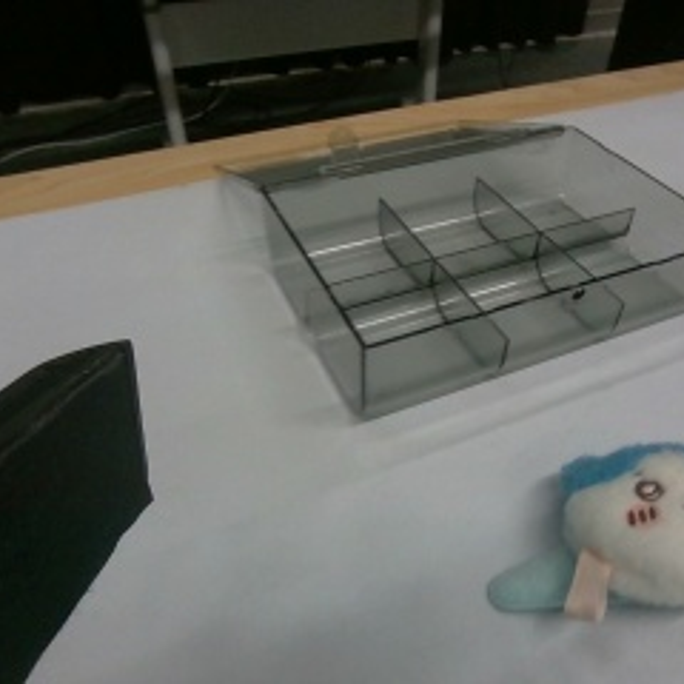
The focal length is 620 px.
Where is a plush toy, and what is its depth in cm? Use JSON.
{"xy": [674, 542], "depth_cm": 17.5}
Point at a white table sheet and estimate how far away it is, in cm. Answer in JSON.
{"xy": [306, 562], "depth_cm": 20.0}
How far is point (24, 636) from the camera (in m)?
0.062
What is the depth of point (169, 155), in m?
0.449
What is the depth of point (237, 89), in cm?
215.9
